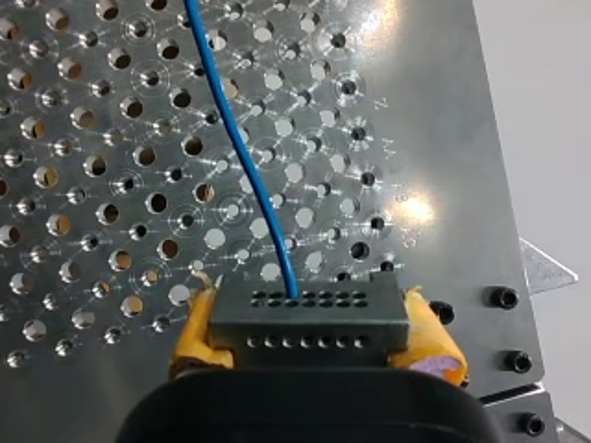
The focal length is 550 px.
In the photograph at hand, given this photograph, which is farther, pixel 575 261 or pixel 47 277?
pixel 575 261

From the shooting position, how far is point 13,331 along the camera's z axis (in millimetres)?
228

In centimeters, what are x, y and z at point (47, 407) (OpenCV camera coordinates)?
(-10.3, 7.7, 23.1)

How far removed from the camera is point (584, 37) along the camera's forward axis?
0.868 ft

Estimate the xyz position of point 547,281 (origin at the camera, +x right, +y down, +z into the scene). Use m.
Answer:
(0.122, 0.029, 0.268)

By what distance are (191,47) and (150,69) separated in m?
0.02

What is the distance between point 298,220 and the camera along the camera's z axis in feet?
0.79

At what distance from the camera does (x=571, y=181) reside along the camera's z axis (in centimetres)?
26.8

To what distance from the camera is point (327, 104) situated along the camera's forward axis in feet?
0.78

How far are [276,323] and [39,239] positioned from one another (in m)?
0.16

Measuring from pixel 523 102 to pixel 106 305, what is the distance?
0.686 feet

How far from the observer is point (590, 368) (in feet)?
0.90

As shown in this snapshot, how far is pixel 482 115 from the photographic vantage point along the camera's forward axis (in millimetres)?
246

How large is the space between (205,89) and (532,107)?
15.2 cm

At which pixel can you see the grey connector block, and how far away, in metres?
[309, 320], 0.110 metres

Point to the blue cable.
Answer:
(235, 139)

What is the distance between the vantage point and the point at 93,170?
9.19 inches

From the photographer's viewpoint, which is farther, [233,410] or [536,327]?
[536,327]

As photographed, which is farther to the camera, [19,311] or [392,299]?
[19,311]
